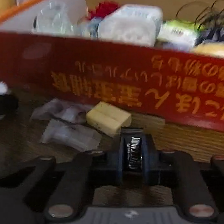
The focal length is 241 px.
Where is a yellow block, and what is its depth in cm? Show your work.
Location: (108, 118)
Opposite edges: (102, 132), (114, 106)
Size in the image = √((114 - 102)² + (132 - 106)²) = 29 px
Real size ≈ 2.4 cm
Distance = focal length · real size / size in the image = 241 · 2.4 / 29 = 19.9 cm
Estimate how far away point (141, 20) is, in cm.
28.3
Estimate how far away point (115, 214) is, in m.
0.06
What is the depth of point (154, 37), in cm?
27.7
